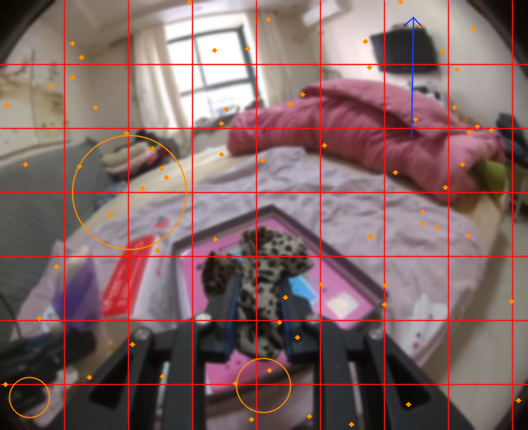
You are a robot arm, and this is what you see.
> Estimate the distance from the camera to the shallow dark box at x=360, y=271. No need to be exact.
Roughly 226 millimetres.
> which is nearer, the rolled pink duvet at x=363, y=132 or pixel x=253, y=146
The rolled pink duvet at x=363, y=132.
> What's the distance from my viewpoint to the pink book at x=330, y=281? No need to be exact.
Roughly 262 millimetres.
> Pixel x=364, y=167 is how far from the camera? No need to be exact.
Roughly 626 millimetres.
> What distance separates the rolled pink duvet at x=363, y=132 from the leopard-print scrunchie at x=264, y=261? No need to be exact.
Roughly 612 millimetres.
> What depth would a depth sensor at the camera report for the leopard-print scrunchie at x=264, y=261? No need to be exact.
Roughly 116 millimetres.
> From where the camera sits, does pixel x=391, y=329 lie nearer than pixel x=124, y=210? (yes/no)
Yes.
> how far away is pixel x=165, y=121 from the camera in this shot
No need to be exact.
Roughly 2305 millimetres.
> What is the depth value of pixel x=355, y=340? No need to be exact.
Roughly 65 millimetres.
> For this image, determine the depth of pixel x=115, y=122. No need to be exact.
Roughly 2010 millimetres.
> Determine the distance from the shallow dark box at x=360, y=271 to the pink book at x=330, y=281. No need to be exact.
Roughly 49 millimetres.
